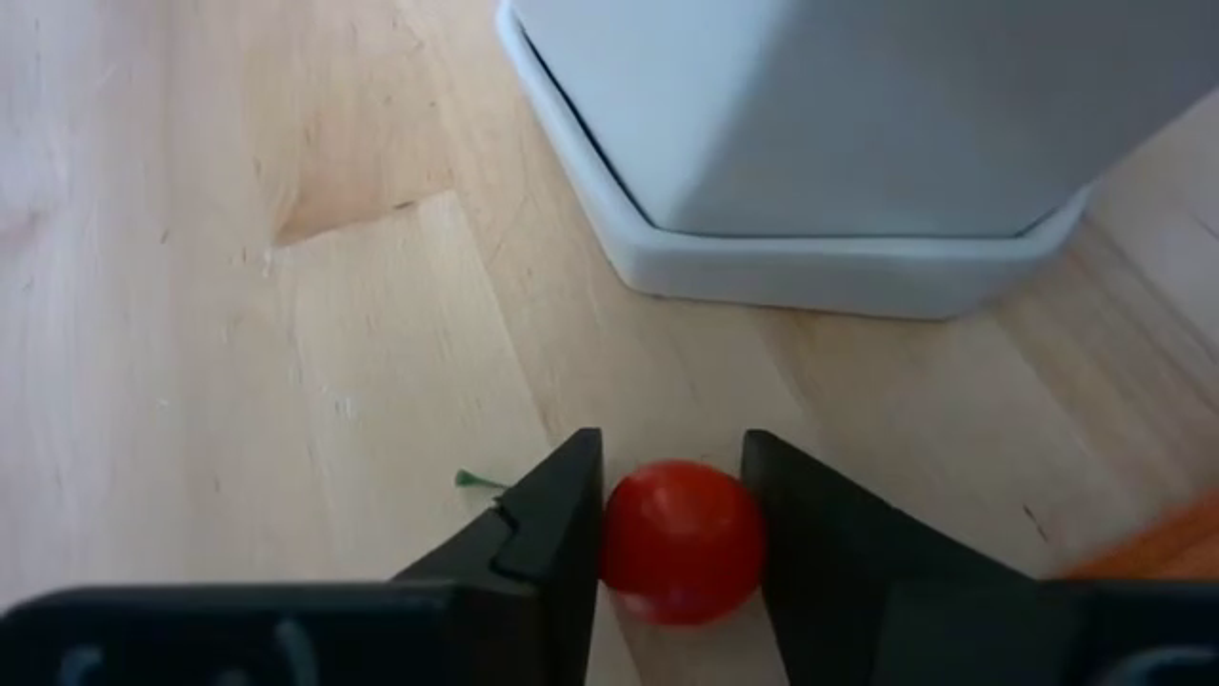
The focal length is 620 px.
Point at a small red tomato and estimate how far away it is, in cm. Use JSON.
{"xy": [680, 544], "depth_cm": 8.8}
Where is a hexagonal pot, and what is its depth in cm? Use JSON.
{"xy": [859, 155], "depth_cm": 8.6}
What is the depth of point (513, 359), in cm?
12.6
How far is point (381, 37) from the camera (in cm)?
17.0
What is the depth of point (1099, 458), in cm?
11.2
